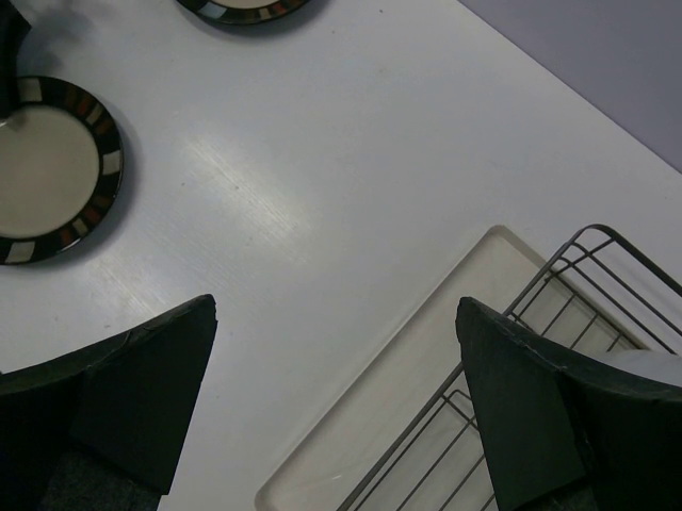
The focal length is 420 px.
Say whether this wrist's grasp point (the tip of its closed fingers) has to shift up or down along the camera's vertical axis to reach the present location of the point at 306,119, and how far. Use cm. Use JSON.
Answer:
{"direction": "up", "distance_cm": 18.0}

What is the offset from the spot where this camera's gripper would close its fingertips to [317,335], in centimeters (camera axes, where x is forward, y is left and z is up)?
(31.5, 3.0, -7.3)

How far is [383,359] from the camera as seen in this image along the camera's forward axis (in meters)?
0.458

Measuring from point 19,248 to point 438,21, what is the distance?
1.873 feet

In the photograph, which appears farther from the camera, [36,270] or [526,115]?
[526,115]

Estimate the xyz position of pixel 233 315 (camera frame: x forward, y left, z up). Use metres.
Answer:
(0.465, 0.128, -0.069)

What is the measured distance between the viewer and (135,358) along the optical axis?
96 millimetres

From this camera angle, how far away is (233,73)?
516 millimetres

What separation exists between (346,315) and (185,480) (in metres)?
0.241

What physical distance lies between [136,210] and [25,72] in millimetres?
232

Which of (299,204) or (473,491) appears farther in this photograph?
(299,204)

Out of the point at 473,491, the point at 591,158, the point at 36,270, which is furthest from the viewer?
the point at 591,158

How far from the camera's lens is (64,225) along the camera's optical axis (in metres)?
0.471

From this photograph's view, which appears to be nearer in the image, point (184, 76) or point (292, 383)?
point (292, 383)

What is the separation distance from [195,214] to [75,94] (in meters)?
0.206

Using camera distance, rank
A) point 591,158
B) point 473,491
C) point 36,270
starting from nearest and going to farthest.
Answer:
point 473,491, point 36,270, point 591,158

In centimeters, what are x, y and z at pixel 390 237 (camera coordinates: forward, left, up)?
(48.5, -4.7, 1.8)

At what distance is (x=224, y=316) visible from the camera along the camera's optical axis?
0.465m

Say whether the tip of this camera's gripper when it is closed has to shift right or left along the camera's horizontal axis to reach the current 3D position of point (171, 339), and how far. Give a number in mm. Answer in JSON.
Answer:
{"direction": "left", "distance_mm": 44}

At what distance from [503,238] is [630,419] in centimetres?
45.6

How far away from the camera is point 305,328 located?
46.5 centimetres

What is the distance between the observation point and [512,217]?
49.4 centimetres

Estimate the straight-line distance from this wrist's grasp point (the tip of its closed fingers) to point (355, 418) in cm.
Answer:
31.2

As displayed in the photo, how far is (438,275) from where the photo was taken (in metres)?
0.480

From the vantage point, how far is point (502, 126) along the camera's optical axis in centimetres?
51.4

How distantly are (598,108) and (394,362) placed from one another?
40.6cm

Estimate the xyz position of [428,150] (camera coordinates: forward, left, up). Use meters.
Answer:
(0.505, -0.096, 0.124)
